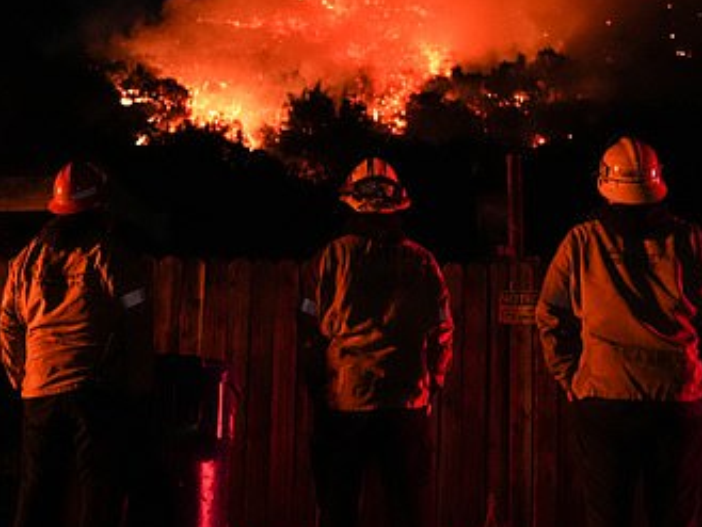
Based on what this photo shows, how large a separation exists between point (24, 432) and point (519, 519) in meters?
3.47

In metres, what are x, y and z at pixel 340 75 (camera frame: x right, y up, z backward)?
(-0.63, 10.59, -58.12)

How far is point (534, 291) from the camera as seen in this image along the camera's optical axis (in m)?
6.78

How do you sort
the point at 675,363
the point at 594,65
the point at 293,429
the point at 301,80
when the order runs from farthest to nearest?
the point at 301,80, the point at 594,65, the point at 293,429, the point at 675,363

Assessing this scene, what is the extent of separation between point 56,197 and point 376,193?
4.76 ft

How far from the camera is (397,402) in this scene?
14.4 ft

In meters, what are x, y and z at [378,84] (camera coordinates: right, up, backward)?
(1.43, 9.42, -54.30)

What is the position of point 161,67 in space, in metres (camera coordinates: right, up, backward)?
(-9.78, 10.10, -52.51)

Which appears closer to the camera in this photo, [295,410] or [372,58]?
[295,410]

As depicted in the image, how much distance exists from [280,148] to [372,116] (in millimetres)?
7012

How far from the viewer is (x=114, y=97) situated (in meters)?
36.4

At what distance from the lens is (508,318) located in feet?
22.2

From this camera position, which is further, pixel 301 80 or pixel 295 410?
pixel 301 80

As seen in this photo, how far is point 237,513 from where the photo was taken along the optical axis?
22.1 ft

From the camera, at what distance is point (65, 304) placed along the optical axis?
4432 millimetres

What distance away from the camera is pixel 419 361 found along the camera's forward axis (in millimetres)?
4476

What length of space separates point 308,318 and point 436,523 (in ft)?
8.51

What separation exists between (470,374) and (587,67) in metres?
41.1

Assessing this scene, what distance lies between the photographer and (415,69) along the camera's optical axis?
56827 millimetres

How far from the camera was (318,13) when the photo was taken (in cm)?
6559

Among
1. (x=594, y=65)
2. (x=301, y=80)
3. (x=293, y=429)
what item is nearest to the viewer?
(x=293, y=429)

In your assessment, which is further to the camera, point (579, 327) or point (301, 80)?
point (301, 80)

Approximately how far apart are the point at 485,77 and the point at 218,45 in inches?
713
